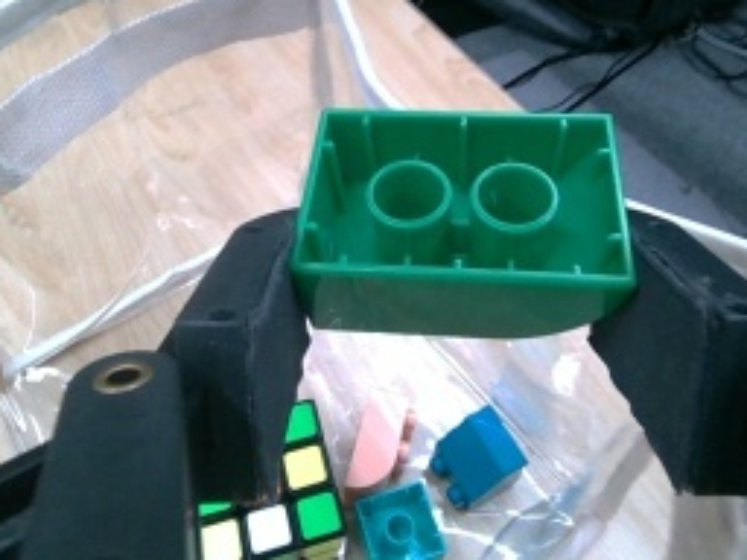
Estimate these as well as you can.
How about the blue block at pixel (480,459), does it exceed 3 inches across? No
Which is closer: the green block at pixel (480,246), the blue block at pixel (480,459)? green block
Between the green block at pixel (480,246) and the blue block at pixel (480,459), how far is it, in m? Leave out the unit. 0.23
